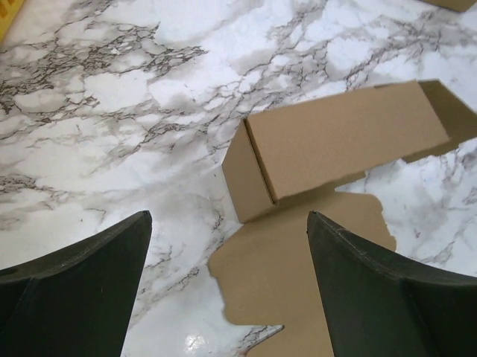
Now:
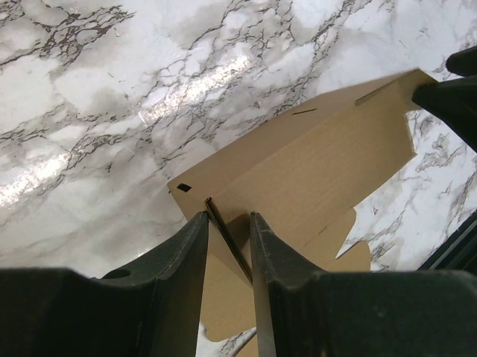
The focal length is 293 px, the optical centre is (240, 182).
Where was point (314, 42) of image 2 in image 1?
[346, 79]
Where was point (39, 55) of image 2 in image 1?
[144, 70]
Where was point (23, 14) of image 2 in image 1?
[140, 47]
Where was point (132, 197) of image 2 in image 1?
[185, 172]
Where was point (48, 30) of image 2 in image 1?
[152, 57]
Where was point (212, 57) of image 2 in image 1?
[261, 82]
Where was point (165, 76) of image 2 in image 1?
[224, 91]
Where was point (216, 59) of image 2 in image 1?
[263, 83]
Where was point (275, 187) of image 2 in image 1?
[291, 129]
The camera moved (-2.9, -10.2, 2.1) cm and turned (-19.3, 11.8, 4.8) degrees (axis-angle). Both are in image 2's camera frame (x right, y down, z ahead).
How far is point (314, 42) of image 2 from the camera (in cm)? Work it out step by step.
Same point in image 1: (346, 79)
Lens distortion: small
Corrected for the turn = (346, 79) rotated by (19.3, -11.8, -4.8) degrees = (281, -50)
Shift in y = -50 - 42 = -92 px
Pixels from centre = -50 - 182 = -232 px
Depth = (focal length · move down - pixels from centre · move ahead) / shift = (293 · (-10.2) - (-232) · 2.1) / (-92) = (-2988.6 - (-487.2)) / (-92) = -2501.4 / (-92) = 27.2 cm
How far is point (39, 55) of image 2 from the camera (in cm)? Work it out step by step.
Same point in image 1: (144, 70)
Lens distortion: small
Corrected for the turn = (144, 70) rotated by (19.3, -11.8, -4.8) degrees = (19, -74)
Shift in y = -74 - 55 = -129 px
Pixels from centre = -74 - 182 = -256 px
Depth = (focal length · move down - pixels from centre · move ahead) / shift = (293 · (-10.2) - (-256) · 2.1) / (-129) = (-2988.6 - (-537.6)) / (-129) = -2451 / (-129) = 19.0 cm
